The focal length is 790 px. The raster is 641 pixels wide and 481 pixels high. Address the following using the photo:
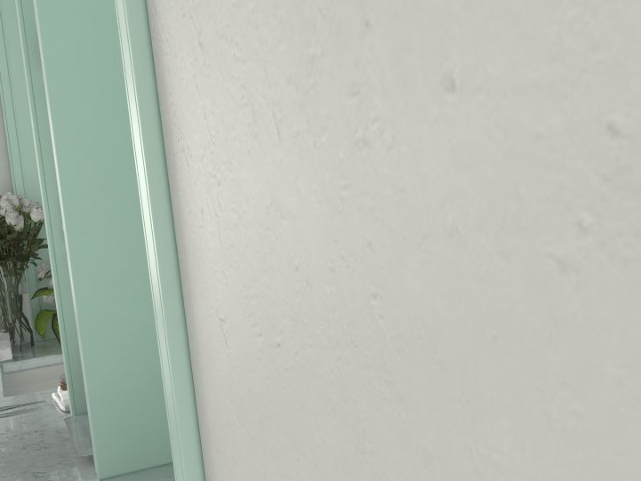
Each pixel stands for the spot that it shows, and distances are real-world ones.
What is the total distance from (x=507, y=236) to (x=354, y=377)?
16cm

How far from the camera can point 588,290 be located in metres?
0.25

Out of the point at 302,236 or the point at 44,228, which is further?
the point at 44,228

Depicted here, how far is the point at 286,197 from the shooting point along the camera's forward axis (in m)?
0.47

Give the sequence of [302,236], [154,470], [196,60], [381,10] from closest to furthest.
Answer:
[381,10], [302,236], [196,60], [154,470]

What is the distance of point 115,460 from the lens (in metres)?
1.54

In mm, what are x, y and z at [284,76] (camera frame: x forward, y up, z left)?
(450, 94, 21)

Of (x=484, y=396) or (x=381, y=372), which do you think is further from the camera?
(x=381, y=372)

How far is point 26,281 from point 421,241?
322 centimetres

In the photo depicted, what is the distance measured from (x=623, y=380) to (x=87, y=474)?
1503 mm

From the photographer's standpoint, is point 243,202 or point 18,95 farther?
point 18,95

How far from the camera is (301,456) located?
505mm

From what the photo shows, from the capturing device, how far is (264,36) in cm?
47

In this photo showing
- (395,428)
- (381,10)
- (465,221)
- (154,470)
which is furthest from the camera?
(154,470)

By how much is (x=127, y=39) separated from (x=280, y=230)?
35 centimetres

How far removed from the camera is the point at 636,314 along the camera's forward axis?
0.23 metres

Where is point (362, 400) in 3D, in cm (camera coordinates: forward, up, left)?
(41, -8, -2)

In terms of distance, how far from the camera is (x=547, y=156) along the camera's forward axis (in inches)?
10.1

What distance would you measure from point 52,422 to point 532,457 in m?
1.90

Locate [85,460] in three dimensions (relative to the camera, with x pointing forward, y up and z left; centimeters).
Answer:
(165, -47, 50)

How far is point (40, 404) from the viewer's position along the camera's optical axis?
2.20 meters

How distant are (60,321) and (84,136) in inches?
23.9

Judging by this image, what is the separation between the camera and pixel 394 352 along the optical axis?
0.37 m
